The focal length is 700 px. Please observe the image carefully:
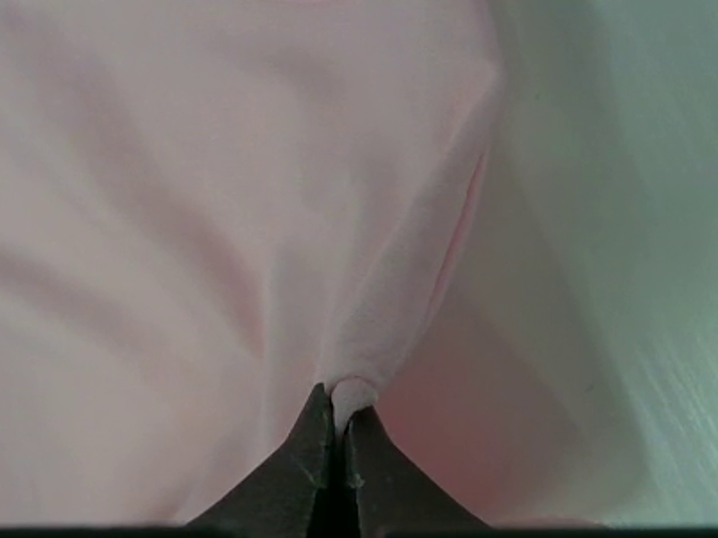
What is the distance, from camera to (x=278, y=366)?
231 millimetres

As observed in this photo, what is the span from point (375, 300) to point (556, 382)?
5.7cm

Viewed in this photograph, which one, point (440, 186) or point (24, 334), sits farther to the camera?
point (24, 334)

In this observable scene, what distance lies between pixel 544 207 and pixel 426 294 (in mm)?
40

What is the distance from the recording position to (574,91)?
186 millimetres

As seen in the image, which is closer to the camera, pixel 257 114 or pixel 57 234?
pixel 257 114

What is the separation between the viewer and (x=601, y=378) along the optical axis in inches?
7.61

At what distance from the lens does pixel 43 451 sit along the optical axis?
0.300m

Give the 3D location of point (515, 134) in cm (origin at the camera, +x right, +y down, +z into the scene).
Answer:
(4.3, -3.7, 19.4)

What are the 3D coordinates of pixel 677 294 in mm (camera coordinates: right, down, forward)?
(83, 7, 182)

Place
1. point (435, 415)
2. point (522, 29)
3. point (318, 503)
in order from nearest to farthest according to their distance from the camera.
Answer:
point (318, 503), point (522, 29), point (435, 415)

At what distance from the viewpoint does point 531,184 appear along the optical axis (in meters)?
0.194

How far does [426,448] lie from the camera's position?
0.717 ft

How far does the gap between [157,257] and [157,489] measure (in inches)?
3.69

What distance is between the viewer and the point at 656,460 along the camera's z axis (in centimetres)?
18.9

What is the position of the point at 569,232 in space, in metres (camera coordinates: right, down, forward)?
(0.057, -0.010, 0.192)

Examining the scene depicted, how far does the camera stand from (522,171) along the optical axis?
0.195 metres

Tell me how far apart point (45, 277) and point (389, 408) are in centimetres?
15.4

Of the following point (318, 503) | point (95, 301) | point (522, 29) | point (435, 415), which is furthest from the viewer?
point (95, 301)

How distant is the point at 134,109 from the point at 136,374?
0.100m

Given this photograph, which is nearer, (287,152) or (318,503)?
(318,503)

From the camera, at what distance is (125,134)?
25.2 cm

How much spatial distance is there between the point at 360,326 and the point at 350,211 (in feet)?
0.132
